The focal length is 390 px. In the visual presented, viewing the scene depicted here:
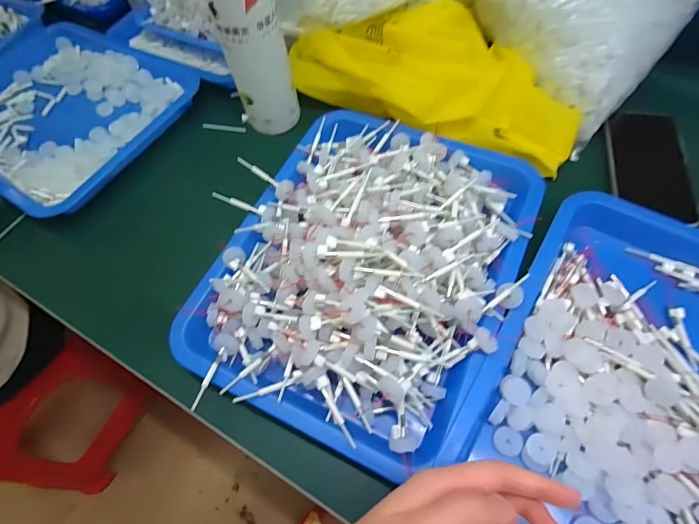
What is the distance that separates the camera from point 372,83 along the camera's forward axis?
16.77 inches

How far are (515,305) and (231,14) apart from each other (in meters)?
0.368

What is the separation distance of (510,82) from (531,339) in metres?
0.284

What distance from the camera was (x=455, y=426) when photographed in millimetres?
293

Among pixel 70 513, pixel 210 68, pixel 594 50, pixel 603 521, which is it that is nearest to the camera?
pixel 603 521

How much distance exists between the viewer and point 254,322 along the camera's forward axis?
1.118 feet

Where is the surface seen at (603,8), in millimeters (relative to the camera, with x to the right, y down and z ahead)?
(250, -250, 383)

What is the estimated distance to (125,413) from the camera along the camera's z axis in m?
0.980

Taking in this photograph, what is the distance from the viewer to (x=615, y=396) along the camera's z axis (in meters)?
0.291

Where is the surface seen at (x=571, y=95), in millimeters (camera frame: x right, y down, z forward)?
(244, -182, 425)

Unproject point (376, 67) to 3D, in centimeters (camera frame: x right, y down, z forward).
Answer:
(3.0, -21.2, 42.3)

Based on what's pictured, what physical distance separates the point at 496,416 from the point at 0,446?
91.3 cm

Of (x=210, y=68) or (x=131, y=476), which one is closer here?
(x=210, y=68)

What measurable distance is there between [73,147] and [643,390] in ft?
2.132

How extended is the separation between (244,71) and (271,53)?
0.038m

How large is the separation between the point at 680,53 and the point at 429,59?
0.372m

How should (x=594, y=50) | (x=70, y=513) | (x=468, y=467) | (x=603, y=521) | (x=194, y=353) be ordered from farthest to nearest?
(x=70, y=513), (x=594, y=50), (x=194, y=353), (x=603, y=521), (x=468, y=467)

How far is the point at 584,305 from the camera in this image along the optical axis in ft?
1.117

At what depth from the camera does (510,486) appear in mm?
214

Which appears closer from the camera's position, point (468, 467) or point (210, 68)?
point (468, 467)

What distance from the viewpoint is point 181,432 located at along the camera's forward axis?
103.5 cm

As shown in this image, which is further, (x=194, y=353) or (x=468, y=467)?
(x=194, y=353)

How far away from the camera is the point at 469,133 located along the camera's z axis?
0.439m
